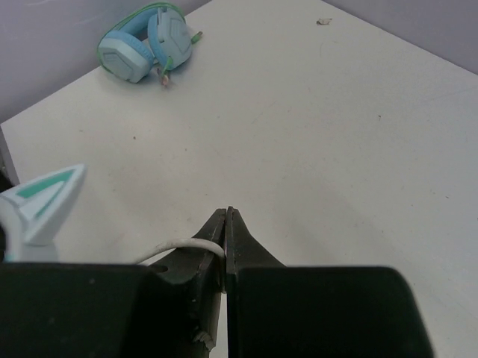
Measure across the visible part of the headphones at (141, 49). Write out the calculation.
Real size ≈ 17.8 cm
Endpoints: (108, 71), (185, 20)
Size in pixels = √((185 - 108)² + (71 - 20)²) = 92 px
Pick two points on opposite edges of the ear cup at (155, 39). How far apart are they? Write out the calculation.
Real size ≈ 9.2 cm
Endpoints: (150, 17), (161, 65)
Size in pixels = √((161 - 150)² + (65 - 17)²) = 49 px
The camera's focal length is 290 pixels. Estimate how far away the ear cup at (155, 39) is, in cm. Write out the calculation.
Depth = focal length · real size / size in pixels = 290 · 9.2 / 49 = 54.4 cm
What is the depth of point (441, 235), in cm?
34.9
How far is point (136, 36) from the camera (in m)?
0.584
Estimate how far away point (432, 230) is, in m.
0.354
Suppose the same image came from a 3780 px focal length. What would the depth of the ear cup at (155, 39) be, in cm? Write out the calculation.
Depth = focal length · real size / size in pixels = 3780 · 9.2 / 49 = 709.7 cm
